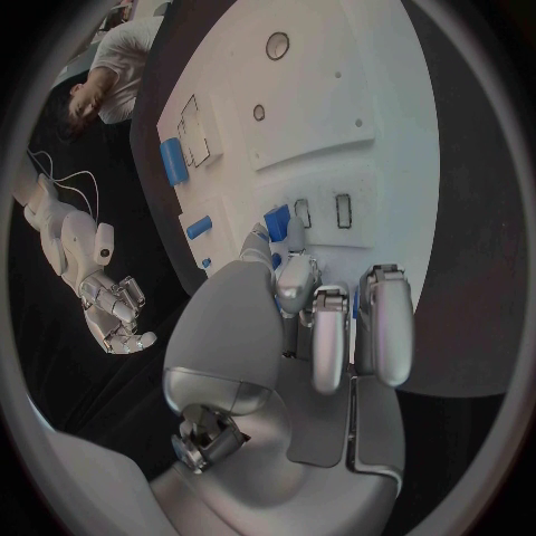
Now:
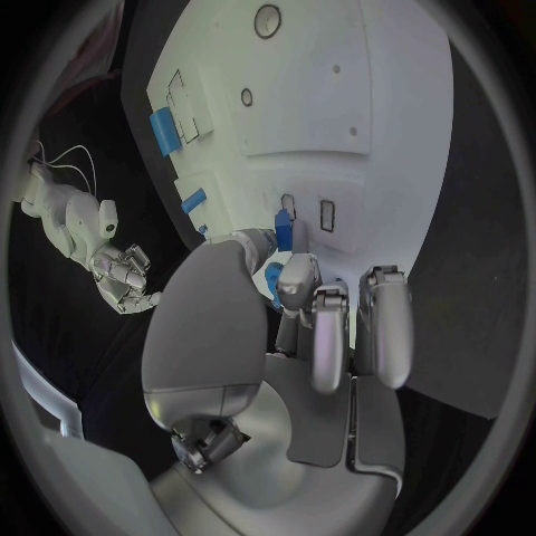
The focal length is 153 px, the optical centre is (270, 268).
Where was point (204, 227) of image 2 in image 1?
[208, 260]
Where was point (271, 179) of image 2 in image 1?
[284, 188]
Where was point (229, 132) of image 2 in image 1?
[239, 151]
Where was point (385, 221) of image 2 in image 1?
[399, 202]
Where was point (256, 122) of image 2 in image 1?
[268, 133]
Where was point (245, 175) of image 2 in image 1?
[255, 192]
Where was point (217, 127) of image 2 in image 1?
[226, 150]
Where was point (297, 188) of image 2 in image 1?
[311, 189]
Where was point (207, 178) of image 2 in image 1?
[213, 205]
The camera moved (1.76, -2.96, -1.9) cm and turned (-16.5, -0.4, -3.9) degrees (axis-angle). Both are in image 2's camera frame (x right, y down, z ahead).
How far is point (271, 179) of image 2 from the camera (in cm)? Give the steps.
Match in image 1: (284, 188)
Lens distortion: too large to triangulate
Depth ≈ 13.2 cm
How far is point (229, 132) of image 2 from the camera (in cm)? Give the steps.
Match in image 1: (239, 151)
Lens distortion: too large to triangulate
Depth ≈ 13.1 cm
